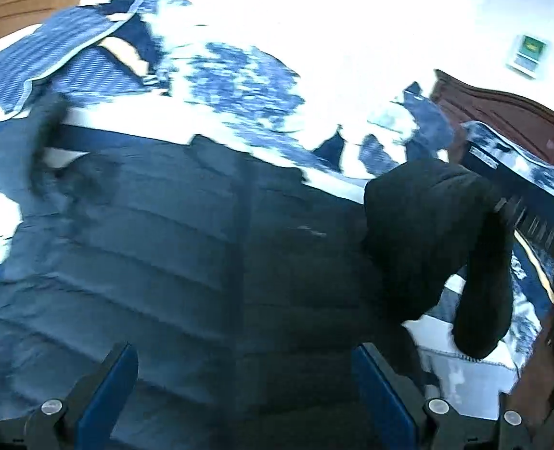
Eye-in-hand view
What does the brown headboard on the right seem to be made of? Dark wood
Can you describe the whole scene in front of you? A dark quilted jacket is spread out in front of me, on what looks like a bed with blue and white patterned bedding. A brown headboard is at the right, and a small pale device with a greenish panel is on the white wall above it.
Would you say the spot @ (70, 60) or pixel (402, 385) is farther from the camera? Answer in a sentence. Seen from the camera, of the spot @ (70, 60) and pixel (402, 385) the further one is the spot @ (70, 60).
What's the length of the vector from pixel (57, 389) to pixel (10, 408) (cm)? Tell me briefly. The Euclidean distance from pixel (57, 389) to pixel (10, 408) measures 5.3 centimetres.
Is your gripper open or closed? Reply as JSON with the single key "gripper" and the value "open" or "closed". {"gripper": "open"}
What is the depth value of the dark navy quilted puffer jacket @ (167, 243) (cm)? Answer in a sentence. Measured from the camera, the dark navy quilted puffer jacket @ (167, 243) is 31.3 centimetres away.
